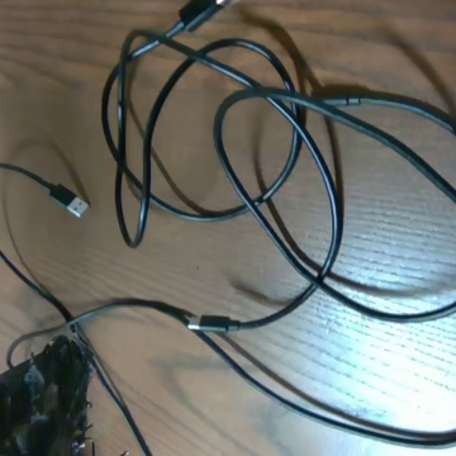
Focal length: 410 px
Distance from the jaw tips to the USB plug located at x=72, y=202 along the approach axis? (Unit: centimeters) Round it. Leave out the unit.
24
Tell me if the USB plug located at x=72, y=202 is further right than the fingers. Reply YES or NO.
NO
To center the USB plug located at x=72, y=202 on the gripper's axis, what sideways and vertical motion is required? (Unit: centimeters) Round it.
17 to the left and 5 down
